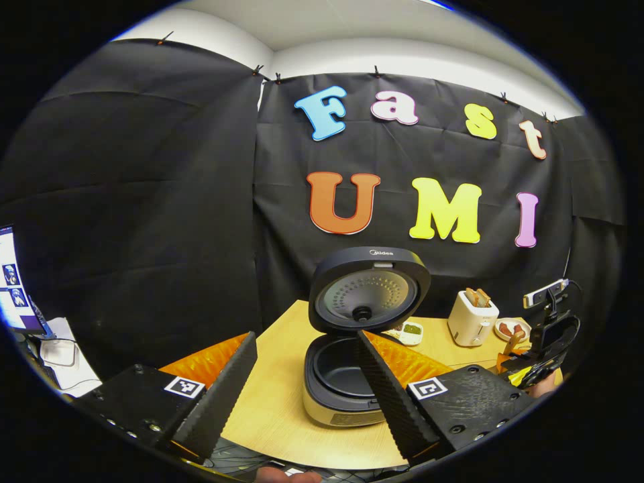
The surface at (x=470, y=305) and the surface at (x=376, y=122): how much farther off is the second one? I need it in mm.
289 mm.

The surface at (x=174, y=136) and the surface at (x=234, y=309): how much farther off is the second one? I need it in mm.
358 mm.

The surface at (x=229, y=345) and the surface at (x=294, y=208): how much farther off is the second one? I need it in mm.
832 mm.

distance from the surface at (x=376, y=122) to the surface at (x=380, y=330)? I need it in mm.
approx 946 mm

